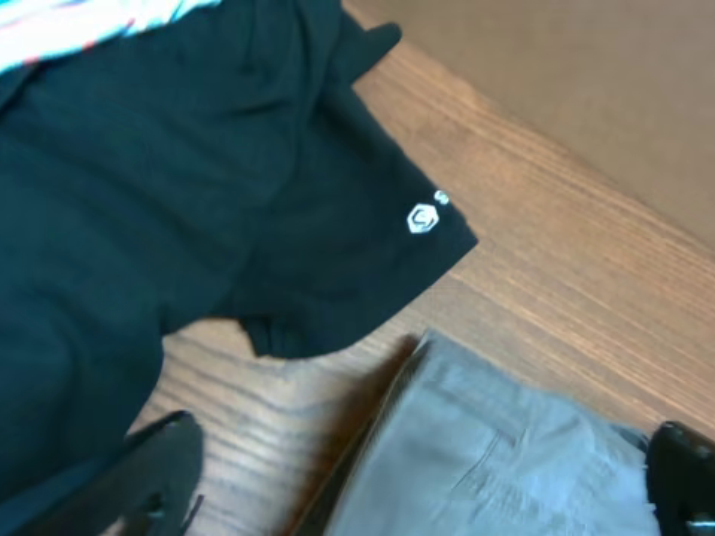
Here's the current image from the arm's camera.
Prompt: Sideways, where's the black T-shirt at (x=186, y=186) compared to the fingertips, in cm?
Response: 11.2 cm left

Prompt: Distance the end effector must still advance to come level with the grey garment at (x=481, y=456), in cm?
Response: about 7.0 cm

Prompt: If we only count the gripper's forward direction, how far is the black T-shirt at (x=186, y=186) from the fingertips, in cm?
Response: about 14.5 cm

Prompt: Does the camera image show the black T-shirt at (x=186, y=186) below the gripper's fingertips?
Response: no

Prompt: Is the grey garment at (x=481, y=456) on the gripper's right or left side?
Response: right

